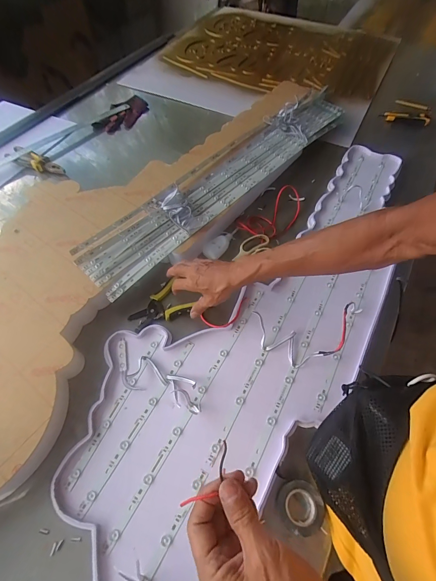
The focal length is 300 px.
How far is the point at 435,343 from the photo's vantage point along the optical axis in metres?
1.448

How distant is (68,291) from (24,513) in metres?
0.359

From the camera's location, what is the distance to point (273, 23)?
1.403 metres

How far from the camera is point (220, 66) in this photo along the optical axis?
119.9 centimetres

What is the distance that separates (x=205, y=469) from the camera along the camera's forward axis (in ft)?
1.513

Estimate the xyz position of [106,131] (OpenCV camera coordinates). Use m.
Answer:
(-0.362, -0.517, 0.962)

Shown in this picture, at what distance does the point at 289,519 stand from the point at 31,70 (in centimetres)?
219.4

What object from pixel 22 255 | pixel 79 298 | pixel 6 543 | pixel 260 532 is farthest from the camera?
pixel 22 255

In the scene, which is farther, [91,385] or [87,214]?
[87,214]

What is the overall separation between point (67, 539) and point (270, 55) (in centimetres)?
165.0

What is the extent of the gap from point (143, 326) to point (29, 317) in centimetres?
20.9

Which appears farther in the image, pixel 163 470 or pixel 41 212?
pixel 41 212

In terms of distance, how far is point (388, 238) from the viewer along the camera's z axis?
379 millimetres

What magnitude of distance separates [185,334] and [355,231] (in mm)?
358

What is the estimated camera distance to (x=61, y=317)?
0.551 m

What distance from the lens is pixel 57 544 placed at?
417 mm

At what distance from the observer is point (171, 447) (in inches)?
18.81

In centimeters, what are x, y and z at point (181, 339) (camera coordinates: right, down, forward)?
(-7.0, 9.5, 57.8)

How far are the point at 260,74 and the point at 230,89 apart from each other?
7.16 inches

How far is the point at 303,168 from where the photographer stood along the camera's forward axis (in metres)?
0.842

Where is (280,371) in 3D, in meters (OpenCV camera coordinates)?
(0.114, 0.148, 0.541)

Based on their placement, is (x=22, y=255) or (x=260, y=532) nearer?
(x=260, y=532)

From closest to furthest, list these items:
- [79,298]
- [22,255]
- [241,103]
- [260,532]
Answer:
[260,532], [79,298], [22,255], [241,103]
